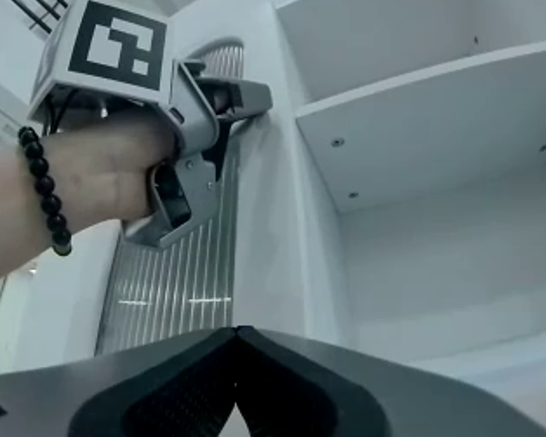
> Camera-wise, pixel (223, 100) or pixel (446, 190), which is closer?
Pixel (223, 100)
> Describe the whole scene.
A hand wearing a black beaded bracelet works a grey hand-held gripper with a black and white square marker on it, holding it against a ribbed panel at the edge of a white cabinet. The cabinet's open shelves on the right look empty. The dark fingers of another gripper show at the bottom of the view.
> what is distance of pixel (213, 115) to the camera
15.5 cm
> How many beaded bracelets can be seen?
There is one beaded bracelet.
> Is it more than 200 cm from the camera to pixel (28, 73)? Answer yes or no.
No
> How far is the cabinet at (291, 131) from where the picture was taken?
25.5 cm
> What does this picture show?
It shows a person using a hand-held gripper at a ribbed door or panel beside the empty shelves of a white cabinet, seen from below.
